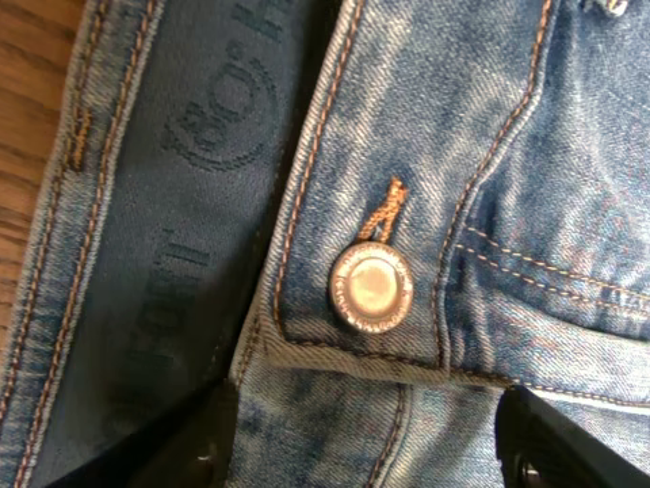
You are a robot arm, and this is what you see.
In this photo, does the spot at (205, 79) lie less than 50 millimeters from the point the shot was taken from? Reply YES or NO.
NO.

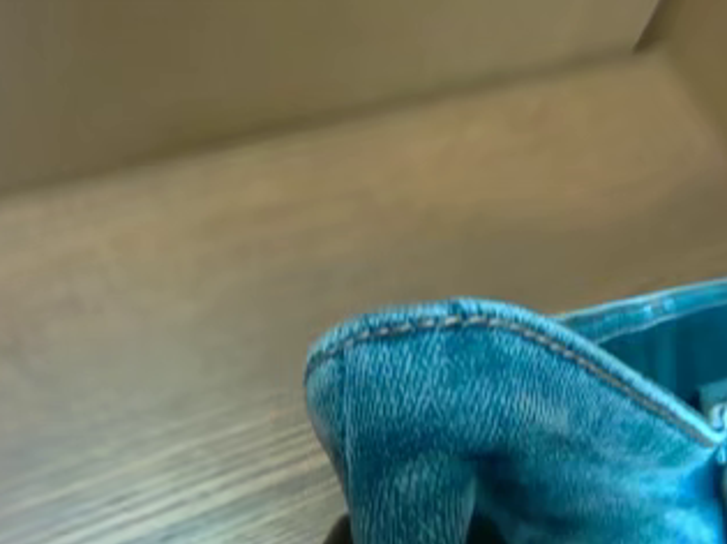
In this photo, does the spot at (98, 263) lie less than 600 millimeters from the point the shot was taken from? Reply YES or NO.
YES.

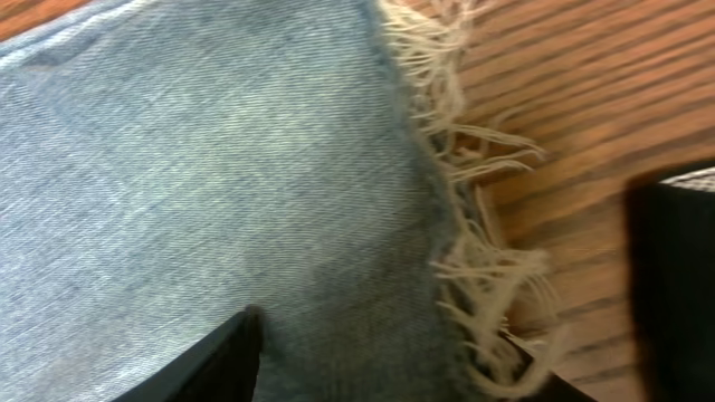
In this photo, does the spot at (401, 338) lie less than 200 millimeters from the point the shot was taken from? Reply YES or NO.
YES.

